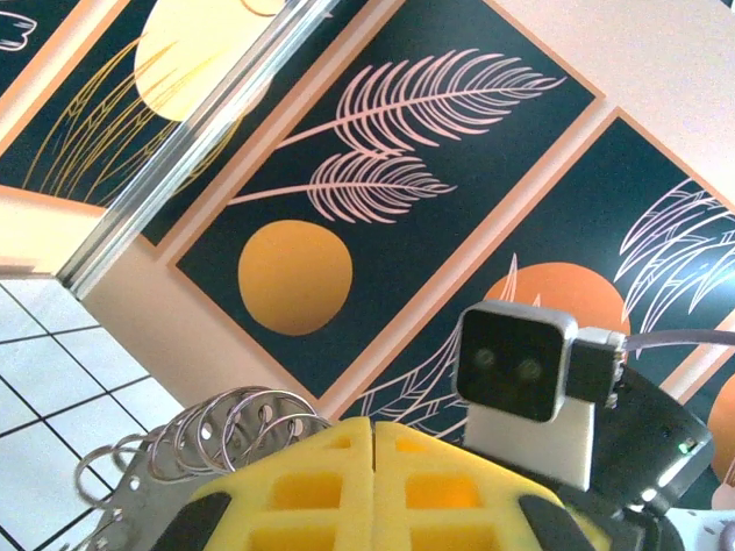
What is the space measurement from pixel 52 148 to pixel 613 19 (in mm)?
764

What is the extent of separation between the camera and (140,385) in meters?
0.595

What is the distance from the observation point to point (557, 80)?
2.200 ft

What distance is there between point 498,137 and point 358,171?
0.696 ft

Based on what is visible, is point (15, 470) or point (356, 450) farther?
point (15, 470)

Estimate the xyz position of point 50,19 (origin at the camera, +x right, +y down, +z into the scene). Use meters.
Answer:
(-0.288, -0.234, 0.414)

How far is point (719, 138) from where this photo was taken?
653 mm

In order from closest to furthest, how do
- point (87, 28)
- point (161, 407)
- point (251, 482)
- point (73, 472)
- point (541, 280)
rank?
1. point (251, 482)
2. point (73, 472)
3. point (87, 28)
4. point (161, 407)
5. point (541, 280)

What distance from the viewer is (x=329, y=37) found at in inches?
27.40

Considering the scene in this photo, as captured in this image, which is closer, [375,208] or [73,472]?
[73,472]

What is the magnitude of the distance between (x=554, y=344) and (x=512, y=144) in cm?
57.7

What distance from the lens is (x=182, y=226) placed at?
2.356 feet

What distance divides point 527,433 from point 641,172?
625mm

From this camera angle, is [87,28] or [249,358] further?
[249,358]

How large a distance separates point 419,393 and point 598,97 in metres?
0.508

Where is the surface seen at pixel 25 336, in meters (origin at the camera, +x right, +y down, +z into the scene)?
(-0.385, 0.069, 0.509)

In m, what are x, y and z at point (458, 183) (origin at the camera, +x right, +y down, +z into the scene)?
(0.136, -0.137, 0.685)

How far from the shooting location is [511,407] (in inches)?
6.77

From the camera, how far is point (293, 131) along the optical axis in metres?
0.703

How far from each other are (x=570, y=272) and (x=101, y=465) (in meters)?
0.633

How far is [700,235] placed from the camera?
65.8 centimetres

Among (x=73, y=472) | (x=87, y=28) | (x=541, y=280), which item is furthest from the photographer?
(x=541, y=280)

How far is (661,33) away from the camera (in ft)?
2.157
